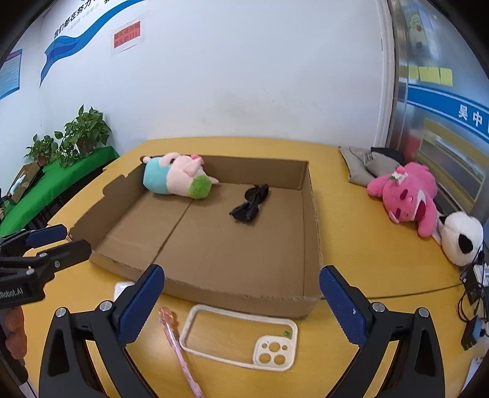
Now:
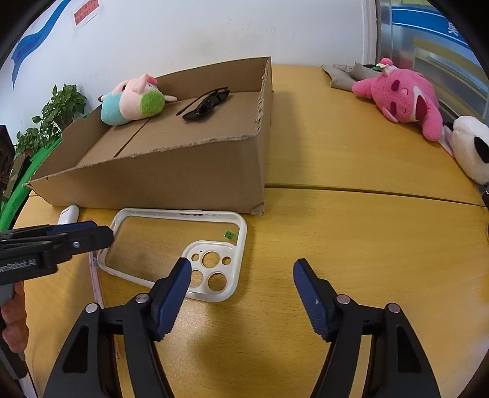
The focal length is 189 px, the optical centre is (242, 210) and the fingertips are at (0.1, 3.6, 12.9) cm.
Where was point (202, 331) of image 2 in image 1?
[269, 387]
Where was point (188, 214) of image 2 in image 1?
[254, 317]
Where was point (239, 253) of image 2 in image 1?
[293, 344]
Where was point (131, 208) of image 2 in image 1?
[204, 305]
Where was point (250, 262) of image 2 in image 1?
[300, 348]
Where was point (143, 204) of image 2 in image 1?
[213, 303]
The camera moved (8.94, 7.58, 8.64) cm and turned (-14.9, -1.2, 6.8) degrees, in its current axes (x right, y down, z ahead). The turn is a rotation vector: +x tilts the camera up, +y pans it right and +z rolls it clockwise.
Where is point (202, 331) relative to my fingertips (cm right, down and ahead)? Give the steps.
In image 1: (269, 387)
Lens distortion: too large to triangulate
Depth by eye ≈ 11.5 cm
Right of the camera ≈ -2.9 cm
Down from the camera ≈ 8.7 cm
From the fingertips = (right, down, depth) - fingertips = (-2.9, 8.7, 11.5) - (0.1, 3.6, 12.9) = (-3.0, 5.1, -1.4) cm
Between the fingers? no
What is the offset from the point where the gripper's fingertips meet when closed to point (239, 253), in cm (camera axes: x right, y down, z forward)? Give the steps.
In image 1: (293, 344)
Lens distortion: too large to triangulate
Depth by eye ≈ 14.1 cm
Right of the camera = (x - centre x) * depth / focal length = (239 - 242) * 14.1 / 189 = -0.2 cm
Down from the camera = (y - centre y) * depth / focal length = (253 - 210) * 14.1 / 189 = 3.2 cm
From the fingertips = (right, down, depth) - fingertips = (-0.2, 3.2, 14.1) - (0.1, 3.6, 12.9) = (-0.3, -0.4, 1.2) cm
Between the fingers? maybe
